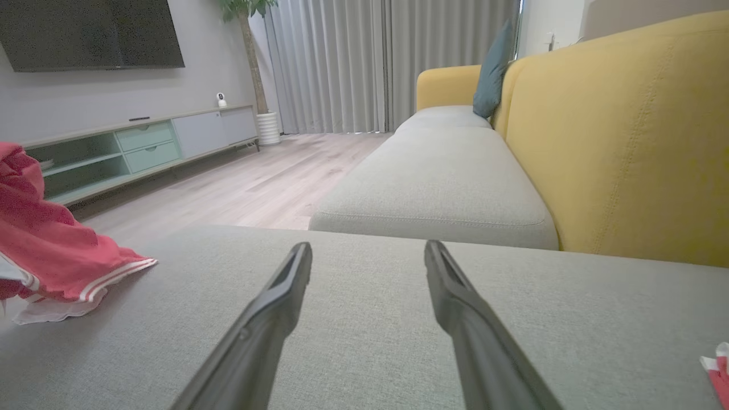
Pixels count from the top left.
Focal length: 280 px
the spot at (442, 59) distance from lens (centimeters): 323
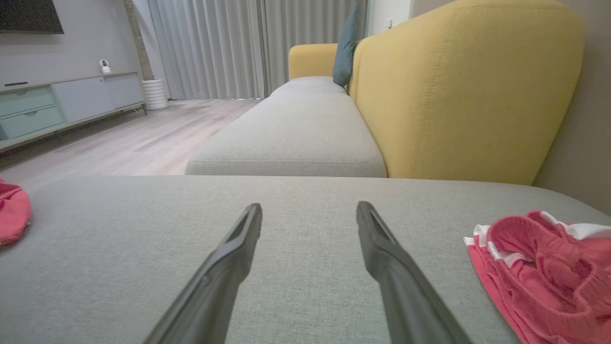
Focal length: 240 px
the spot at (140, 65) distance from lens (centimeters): 291
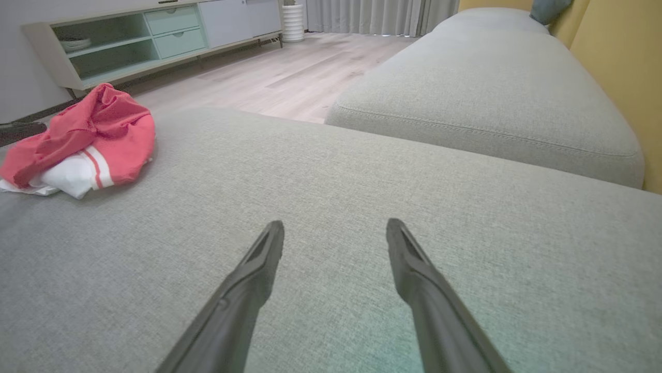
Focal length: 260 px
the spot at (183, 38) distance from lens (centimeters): 190
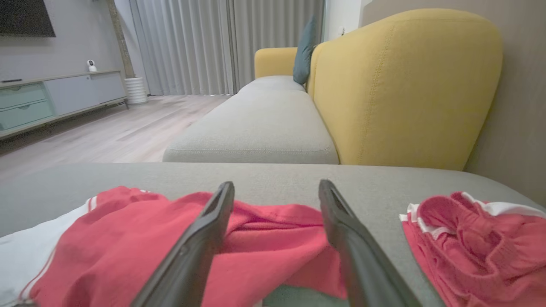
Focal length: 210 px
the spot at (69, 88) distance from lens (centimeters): 200
